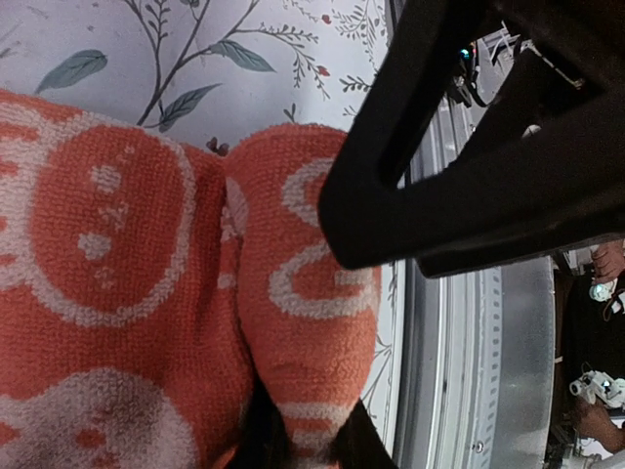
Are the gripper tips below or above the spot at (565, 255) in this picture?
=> below
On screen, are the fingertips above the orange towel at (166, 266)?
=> no
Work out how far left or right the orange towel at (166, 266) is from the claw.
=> 3.4 cm left
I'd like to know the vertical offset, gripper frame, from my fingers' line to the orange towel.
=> 4.7 cm up
